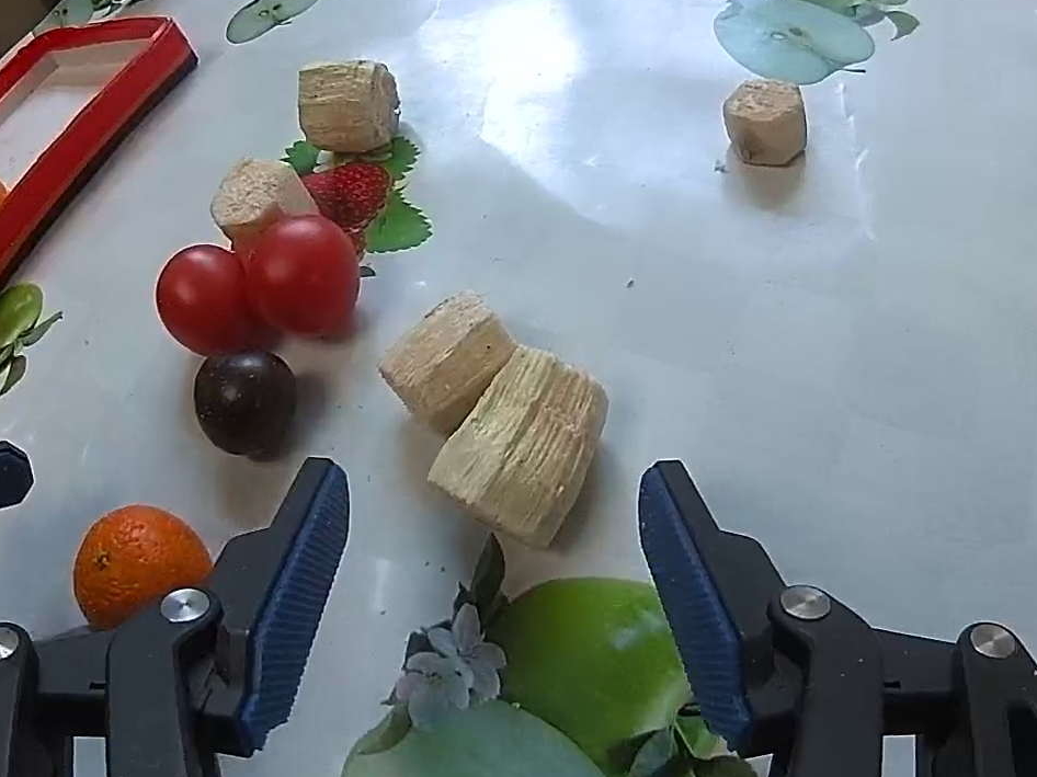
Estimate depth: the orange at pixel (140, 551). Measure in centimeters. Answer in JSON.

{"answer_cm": 12.9}

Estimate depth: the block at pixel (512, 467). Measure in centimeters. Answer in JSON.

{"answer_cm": 12.4}

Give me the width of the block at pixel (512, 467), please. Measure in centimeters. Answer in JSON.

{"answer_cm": 2.6}

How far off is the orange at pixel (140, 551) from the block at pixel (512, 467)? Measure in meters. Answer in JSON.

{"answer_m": 0.086}

